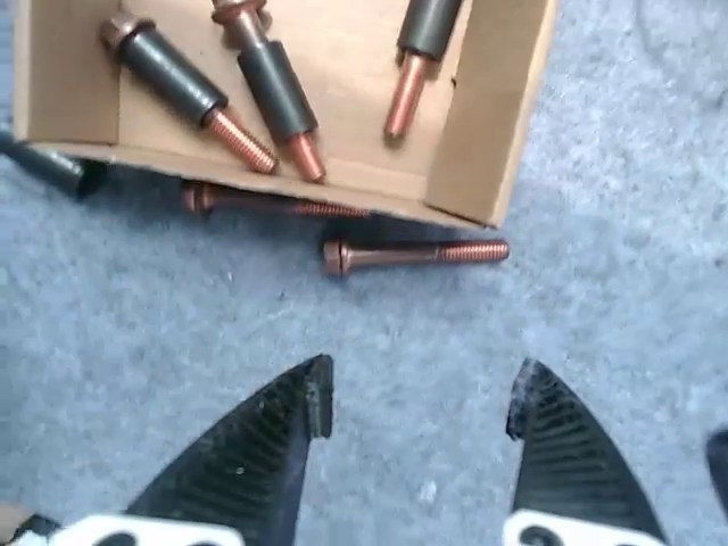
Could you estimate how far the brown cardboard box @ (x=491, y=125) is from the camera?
Roughly 163 millimetres.
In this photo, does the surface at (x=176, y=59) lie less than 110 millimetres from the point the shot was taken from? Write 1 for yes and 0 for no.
0
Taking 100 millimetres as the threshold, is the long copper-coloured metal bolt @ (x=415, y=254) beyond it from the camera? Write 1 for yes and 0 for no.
1
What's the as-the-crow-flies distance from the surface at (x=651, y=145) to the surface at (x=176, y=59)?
181 millimetres
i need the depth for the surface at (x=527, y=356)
Its depth is about 223 millimetres.
